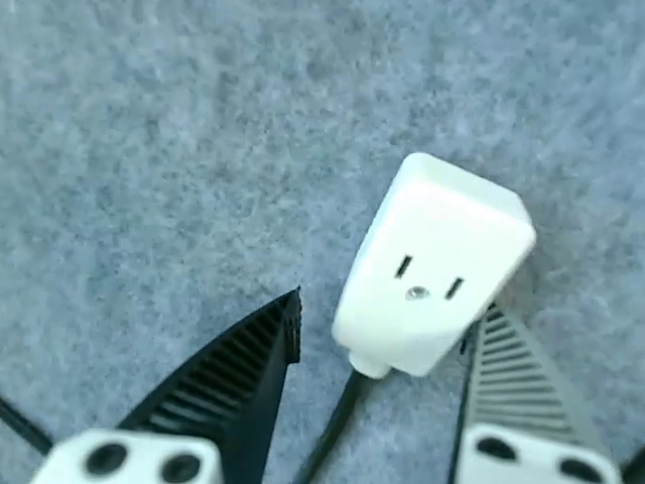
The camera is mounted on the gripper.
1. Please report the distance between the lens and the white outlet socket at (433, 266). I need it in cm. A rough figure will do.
About 10 centimetres.
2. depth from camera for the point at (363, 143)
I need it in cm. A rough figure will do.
About 11 centimetres.
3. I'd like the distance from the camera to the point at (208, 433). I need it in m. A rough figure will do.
About 0.08 metres.
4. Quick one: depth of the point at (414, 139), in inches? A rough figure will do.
About 4 inches.
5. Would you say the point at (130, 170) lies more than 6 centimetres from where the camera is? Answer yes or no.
Yes.
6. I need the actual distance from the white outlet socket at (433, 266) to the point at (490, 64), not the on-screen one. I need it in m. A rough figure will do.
About 0.05 metres.
